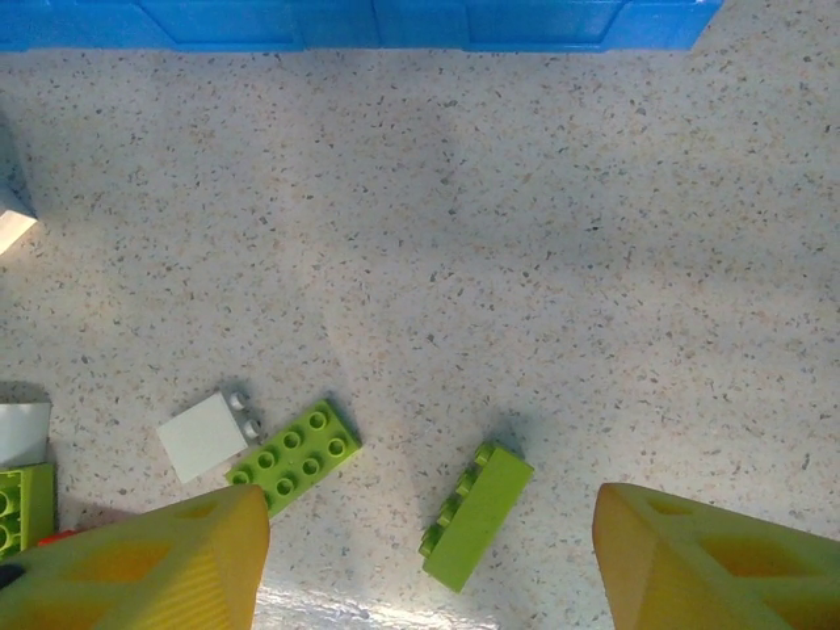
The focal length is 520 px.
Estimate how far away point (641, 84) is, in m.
0.27
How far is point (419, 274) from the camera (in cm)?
27.0
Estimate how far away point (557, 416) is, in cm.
25.7
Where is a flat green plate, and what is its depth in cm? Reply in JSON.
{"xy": [295, 453], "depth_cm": 25.5}
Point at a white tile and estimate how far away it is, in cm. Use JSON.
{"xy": [204, 436], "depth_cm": 25.3}
